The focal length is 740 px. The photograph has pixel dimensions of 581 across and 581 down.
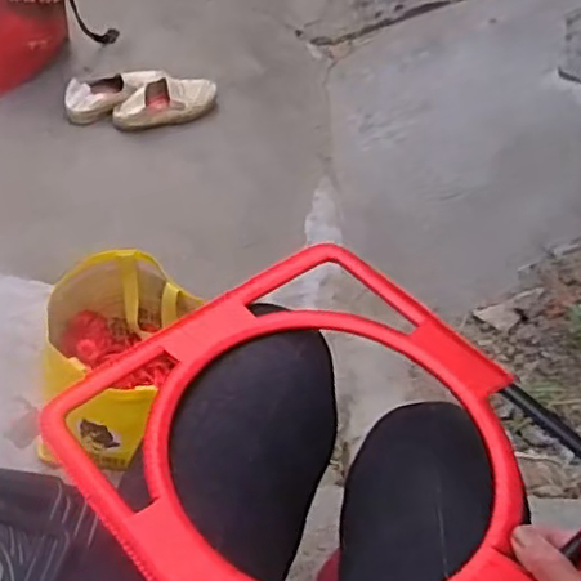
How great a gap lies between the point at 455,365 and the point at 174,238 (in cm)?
85.4

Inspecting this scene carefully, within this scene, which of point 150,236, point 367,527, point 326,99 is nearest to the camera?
point 367,527

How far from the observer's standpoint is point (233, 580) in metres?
0.474

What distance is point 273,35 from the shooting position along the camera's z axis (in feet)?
5.874

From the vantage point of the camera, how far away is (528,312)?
128.8cm

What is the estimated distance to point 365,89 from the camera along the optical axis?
1.697m

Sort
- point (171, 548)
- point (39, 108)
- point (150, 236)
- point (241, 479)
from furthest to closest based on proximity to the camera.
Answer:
point (39, 108), point (150, 236), point (241, 479), point (171, 548)

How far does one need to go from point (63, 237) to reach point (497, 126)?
2.677 feet

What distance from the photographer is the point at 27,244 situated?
1.295 meters

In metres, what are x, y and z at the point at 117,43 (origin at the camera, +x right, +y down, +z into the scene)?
(-0.397, -0.557, 1.685)

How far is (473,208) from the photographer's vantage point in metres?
1.420

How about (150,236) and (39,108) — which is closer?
(150,236)

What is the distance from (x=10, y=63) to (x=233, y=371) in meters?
1.183

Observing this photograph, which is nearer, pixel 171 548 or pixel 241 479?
pixel 171 548

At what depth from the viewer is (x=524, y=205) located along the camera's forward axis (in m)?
1.398

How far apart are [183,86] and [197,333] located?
1051mm

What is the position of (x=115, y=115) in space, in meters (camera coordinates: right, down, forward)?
(-0.363, -0.359, 1.512)

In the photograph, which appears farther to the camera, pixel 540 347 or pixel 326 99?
pixel 326 99

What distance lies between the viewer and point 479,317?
1305 mm

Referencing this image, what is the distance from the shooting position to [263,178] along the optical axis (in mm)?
1540

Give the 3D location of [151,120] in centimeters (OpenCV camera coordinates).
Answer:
(-28.6, -34.1, 150.1)

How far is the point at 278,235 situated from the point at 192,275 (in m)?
0.199

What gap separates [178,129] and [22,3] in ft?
1.282
